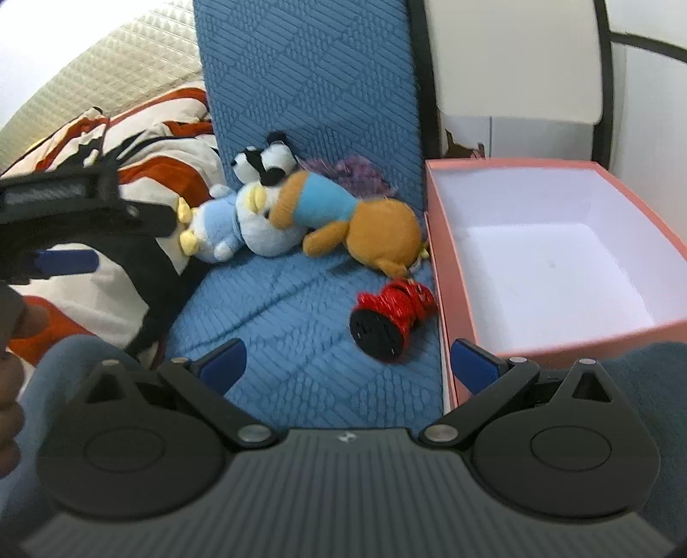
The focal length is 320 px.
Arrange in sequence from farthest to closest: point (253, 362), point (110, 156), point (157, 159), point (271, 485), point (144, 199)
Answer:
point (110, 156) > point (157, 159) > point (144, 199) > point (253, 362) > point (271, 485)

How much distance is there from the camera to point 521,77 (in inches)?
14.17

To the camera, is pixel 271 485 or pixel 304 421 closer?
pixel 271 485

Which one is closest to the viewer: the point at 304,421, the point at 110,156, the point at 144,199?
the point at 304,421

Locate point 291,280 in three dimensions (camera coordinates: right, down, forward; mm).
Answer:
(-81, 13, 458)

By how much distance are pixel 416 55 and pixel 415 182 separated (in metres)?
0.202

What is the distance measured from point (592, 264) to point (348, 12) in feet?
1.687

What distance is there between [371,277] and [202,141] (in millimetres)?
486

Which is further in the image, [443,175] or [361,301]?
[443,175]

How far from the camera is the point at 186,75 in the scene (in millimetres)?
869

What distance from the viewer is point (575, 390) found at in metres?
0.067

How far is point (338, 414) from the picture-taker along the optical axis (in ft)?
0.932

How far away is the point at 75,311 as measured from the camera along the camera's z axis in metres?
0.268

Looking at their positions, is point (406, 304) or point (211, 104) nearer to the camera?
point (406, 304)

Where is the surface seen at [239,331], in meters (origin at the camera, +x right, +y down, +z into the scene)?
(-0.139, 0.076, 0.391)

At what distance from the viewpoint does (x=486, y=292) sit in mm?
379

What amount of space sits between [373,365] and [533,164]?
1.245 ft

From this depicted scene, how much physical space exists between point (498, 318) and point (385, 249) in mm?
162

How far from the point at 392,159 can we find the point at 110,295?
17.66 inches

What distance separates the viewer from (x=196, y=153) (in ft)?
1.880

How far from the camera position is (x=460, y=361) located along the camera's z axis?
12.1 cm

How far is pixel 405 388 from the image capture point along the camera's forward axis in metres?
0.296

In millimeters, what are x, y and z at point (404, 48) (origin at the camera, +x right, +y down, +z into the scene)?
(79, -317, 373)
